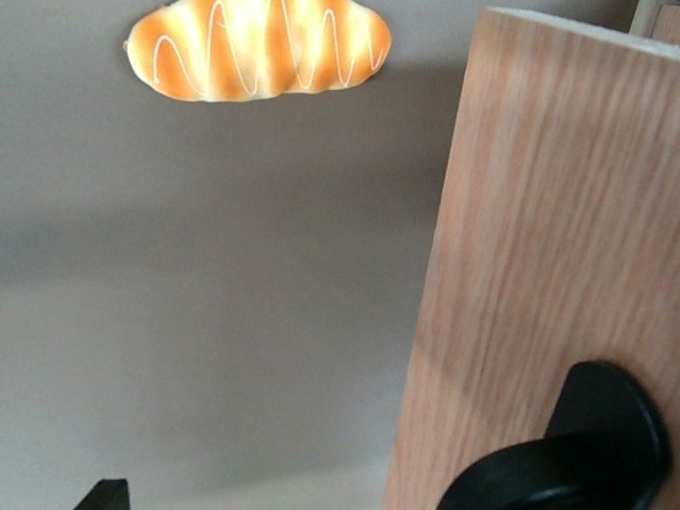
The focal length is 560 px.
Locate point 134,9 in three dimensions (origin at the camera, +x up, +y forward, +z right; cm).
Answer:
(12.5, 28.8, -10.5)

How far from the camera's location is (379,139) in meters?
0.358

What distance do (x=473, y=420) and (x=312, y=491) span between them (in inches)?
14.25

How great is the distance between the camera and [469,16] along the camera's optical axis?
0.336 metres

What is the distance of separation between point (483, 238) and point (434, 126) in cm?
19.5

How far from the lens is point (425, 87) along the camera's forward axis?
1.148ft

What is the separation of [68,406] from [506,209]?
1.152 ft

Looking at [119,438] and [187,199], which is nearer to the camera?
[187,199]

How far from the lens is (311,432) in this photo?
47.0cm

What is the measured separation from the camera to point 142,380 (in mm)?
399

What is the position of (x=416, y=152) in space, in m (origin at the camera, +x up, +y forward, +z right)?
(0.066, 0.370, 0.050)

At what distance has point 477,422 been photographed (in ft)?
0.630

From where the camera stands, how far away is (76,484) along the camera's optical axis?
431 millimetres

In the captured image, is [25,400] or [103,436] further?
[103,436]

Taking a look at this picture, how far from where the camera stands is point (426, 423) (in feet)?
0.746

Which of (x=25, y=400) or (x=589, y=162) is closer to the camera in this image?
(x=589, y=162)

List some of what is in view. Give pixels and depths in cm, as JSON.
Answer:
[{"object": "panel", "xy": [606, 241], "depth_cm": 13.7}]

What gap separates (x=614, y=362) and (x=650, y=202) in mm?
39
